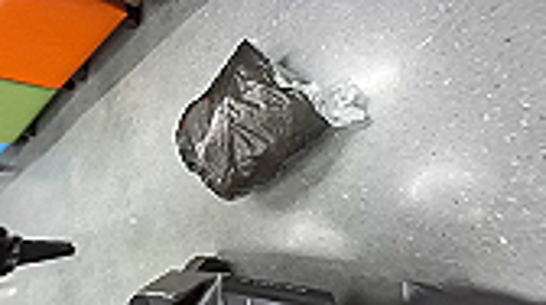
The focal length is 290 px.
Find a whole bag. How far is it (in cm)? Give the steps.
Location: (245, 131)
Edge pixels: (202, 177), (291, 77)
Size in the image = sqrt((291 - 202)**2 + (177 - 77)**2) = 134 px
Actual size ~ 27.7 cm
Distance from the camera = focal length * actual size / size in the image = 290 * 27.7 / 134 = 59.9 cm
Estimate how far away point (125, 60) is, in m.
1.227
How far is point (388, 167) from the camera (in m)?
0.629
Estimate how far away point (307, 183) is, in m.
0.728
